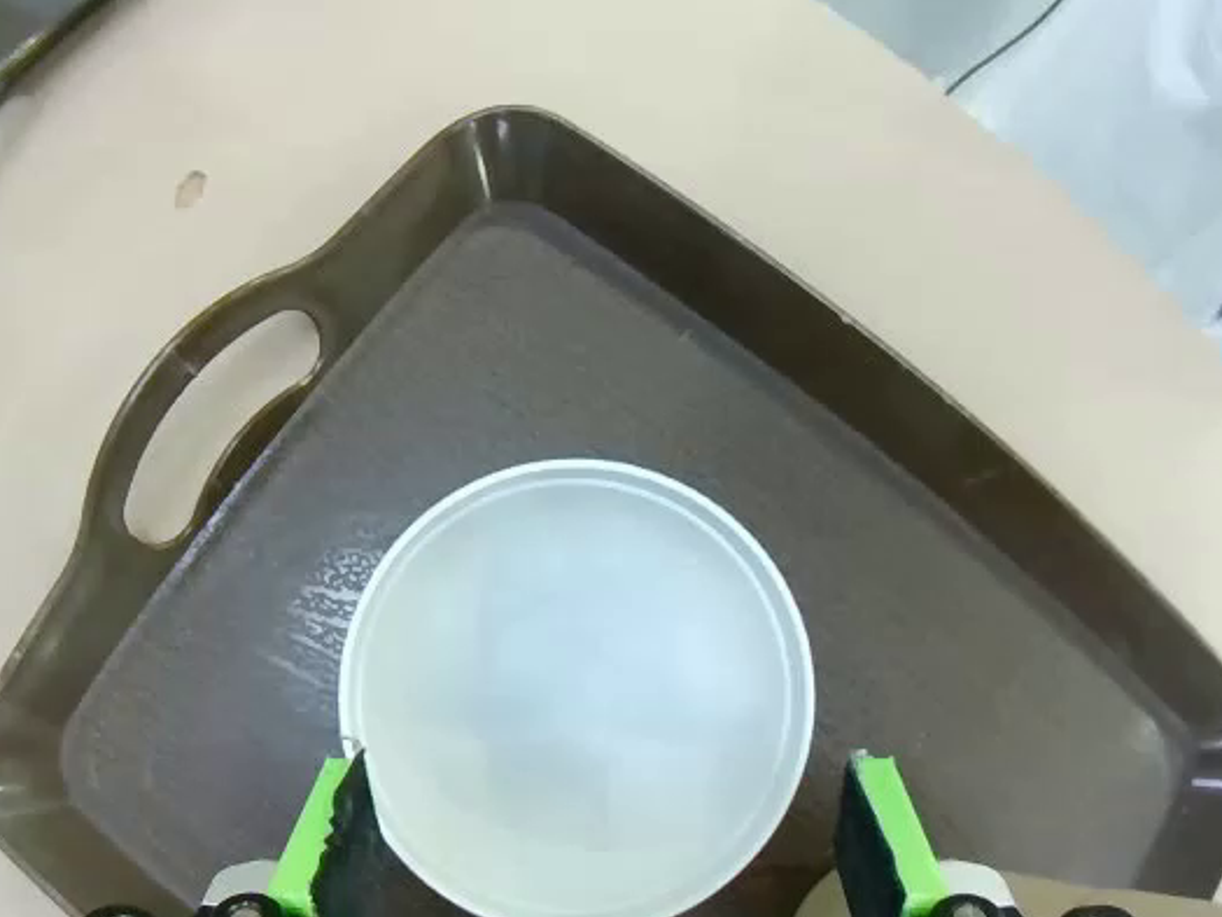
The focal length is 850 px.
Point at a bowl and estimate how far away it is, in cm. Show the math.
Position in the image: (577, 694)
Edge pixels: (339, 698), (815, 698)
Size in the image = 815 - 339 = 476 px
Physical size ≈ 11.4 cm
Distance from the camera = focal length · physical size / size in the image = 850 · 11.4 / 476 = 20.4 cm
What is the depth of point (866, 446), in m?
0.273
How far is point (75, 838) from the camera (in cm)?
20.9
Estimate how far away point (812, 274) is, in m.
0.282
